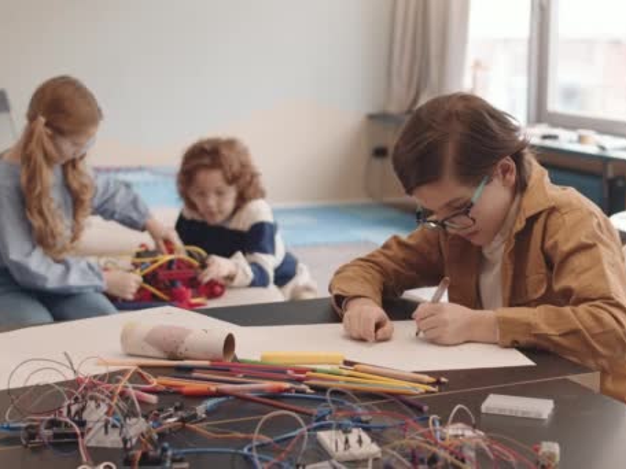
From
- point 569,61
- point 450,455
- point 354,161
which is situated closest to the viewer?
point 450,455

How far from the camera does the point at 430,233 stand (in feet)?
6.03

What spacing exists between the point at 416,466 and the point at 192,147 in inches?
83.1

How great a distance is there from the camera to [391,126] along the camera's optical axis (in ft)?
21.7

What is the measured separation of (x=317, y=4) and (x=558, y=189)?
495 cm

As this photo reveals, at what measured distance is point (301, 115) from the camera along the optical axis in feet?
21.2

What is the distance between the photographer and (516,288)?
5.39 feet

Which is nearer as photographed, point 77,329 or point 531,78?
point 77,329

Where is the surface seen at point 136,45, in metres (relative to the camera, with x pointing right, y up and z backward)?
(-1.06, 1.13, -5.87)

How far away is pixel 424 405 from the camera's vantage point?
1.23 m

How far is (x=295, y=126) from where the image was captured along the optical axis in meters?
6.45

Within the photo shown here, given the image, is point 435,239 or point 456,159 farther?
point 435,239

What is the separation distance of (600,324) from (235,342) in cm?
55

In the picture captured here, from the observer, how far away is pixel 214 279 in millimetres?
2679

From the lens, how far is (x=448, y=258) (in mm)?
1767

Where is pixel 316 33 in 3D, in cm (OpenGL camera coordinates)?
(2, 131, -638)

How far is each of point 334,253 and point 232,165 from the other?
238 cm

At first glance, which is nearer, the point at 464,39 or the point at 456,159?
the point at 456,159

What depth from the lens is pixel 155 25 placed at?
5903 millimetres

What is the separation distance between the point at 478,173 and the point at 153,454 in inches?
29.4

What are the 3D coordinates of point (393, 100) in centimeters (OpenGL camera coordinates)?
(53, 88, -645)

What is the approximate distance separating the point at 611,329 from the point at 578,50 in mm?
4279

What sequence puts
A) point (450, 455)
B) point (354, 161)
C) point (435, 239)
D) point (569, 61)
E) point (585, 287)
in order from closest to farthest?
point (450, 455)
point (585, 287)
point (435, 239)
point (569, 61)
point (354, 161)
